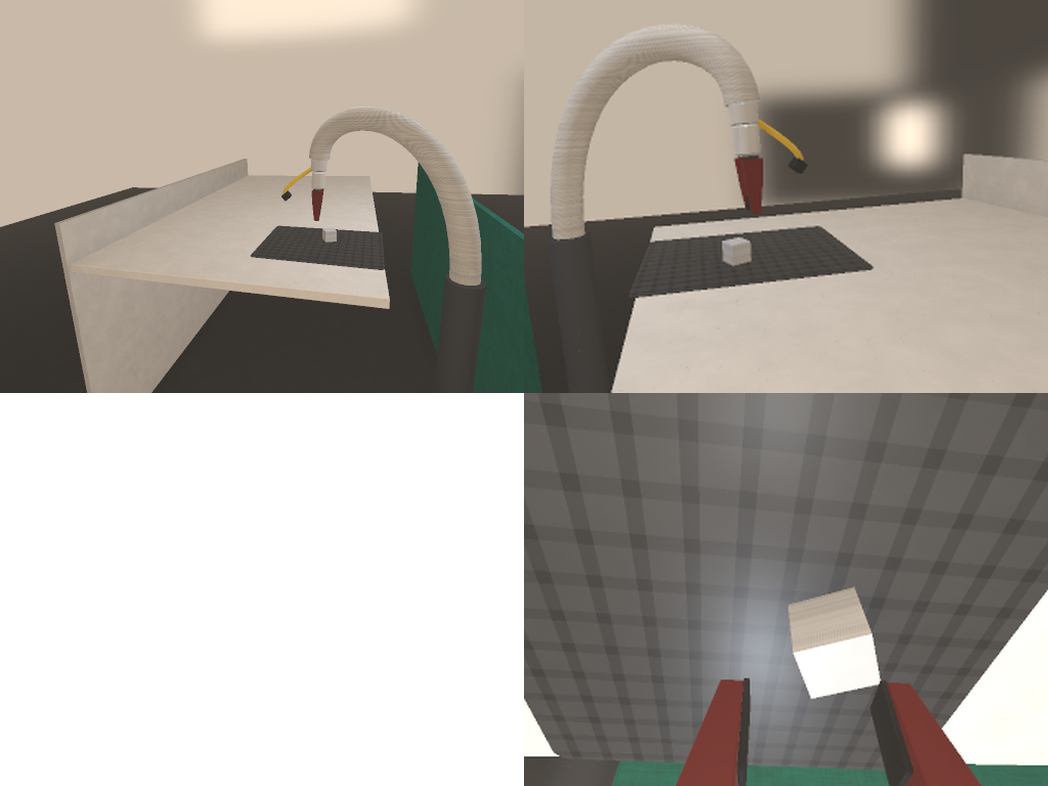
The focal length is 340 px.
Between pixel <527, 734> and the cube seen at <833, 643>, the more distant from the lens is pixel <527, 734>.
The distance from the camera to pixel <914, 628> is 22.4 centimetres.
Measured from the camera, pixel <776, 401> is 14.6 centimetres away.
